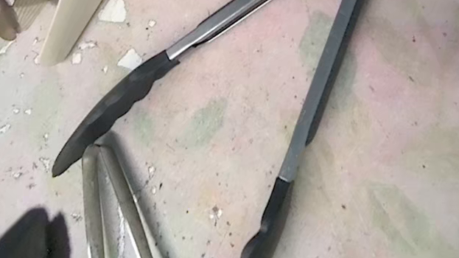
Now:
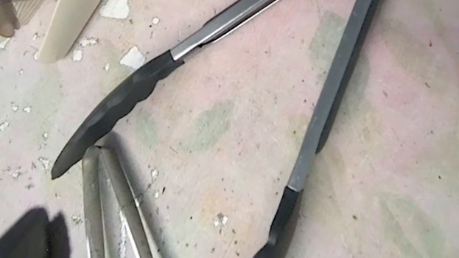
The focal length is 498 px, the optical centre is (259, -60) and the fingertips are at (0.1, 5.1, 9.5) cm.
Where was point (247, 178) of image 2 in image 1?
[241, 172]
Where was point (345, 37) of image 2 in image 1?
[332, 34]
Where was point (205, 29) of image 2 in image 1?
[199, 30]
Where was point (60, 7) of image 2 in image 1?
[59, 11]
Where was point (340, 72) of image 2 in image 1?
[328, 69]
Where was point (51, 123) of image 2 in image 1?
[52, 124]
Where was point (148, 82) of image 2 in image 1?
[144, 82]
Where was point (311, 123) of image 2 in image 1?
[300, 117]
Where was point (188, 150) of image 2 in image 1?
[184, 147]
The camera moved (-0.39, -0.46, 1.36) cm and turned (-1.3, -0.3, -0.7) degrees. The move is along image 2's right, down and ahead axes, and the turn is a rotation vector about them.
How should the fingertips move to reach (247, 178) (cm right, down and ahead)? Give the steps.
Match in image 1: (241, 172)
Lens distortion: small
Without the rotation = (241, 172) rotated by (1.3, 0.3, 0.7) degrees = (241, 158)
Shift in y = 158 - 178 = -20 px
Pixels from centre = 158 - (-60) = 218 px
Depth = (focal length * move down - pixels from centre * move ahead) / shift = (498 * (-0.46) - 218 * 1.36) / (-20) = (-229.08 - 296.48) / (-20) = -525.56 / (-20) = 26.3 cm
Right of the camera ~ -0.6 cm
Down from the camera ~ 11.7 cm
Offset = (right, down, depth) - fingertips = (-0.6, 11.7, 26.3) - (0.1, 5.1, 9.5) = (-0.7, 6.6, 16.8) cm
Between the fingers? no
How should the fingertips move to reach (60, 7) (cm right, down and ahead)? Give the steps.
Match in image 1: (59, 11)
Lens distortion: small
Without the rotation = (59, 11) rotated by (1.3, 0.3, 0.7) degrees = (62, -3)
Shift in y = -3 - 7 = -10 px
Pixels from centre = -3 - (-60) = 57 px
Depth = (focal length * move down - pixels from centre * move ahead) / shift = (498 * (-0.46) - 57 * 1.36) / (-10) = (-229.08 - 77.52) / (-10) = -306.6 / (-10) = 30.7 cm
Right of the camera ~ -12.3 cm
Down from the camera ~ 3.8 cm
Offset = (right, down, depth) - fingertips = (-12.3, 3.8, 30.7) - (0.1, 5.1, 9.5) = (-12.4, -1.3, 21.2) cm
Between the fingers? no
